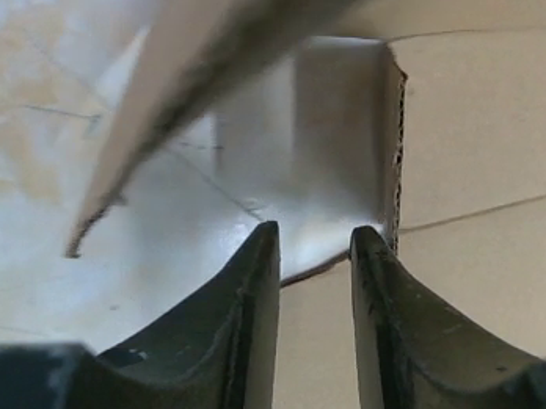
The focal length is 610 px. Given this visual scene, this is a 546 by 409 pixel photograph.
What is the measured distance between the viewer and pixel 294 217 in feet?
0.570

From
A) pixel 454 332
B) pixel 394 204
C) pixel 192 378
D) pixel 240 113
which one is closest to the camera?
pixel 192 378

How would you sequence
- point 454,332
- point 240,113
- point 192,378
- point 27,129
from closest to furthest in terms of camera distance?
point 192,378 → point 454,332 → point 27,129 → point 240,113

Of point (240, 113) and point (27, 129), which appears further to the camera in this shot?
point (240, 113)

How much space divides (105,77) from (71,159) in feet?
0.067

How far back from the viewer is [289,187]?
17.1 cm

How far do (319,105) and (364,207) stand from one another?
0.035 meters

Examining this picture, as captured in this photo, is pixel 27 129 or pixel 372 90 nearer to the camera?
pixel 27 129

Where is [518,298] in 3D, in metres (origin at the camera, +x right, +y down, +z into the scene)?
(0.091, 0.035, 0.222)

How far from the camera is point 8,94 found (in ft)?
0.443

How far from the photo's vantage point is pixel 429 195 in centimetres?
19.4

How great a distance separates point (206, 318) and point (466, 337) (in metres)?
0.037

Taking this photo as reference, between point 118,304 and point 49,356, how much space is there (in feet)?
0.417

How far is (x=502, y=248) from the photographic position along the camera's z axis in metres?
0.214

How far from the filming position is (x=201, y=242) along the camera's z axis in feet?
0.538

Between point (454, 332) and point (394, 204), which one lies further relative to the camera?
point (394, 204)

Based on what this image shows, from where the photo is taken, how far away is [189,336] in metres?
0.086

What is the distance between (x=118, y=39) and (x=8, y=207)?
4.5 cm

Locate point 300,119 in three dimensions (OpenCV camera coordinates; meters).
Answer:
(0.008, -0.023, 0.167)

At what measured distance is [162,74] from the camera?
5.82 inches

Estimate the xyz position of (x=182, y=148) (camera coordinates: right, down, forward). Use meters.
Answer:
(-0.022, -0.014, 0.155)

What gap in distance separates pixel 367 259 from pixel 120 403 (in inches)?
3.27

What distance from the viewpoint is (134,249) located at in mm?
157
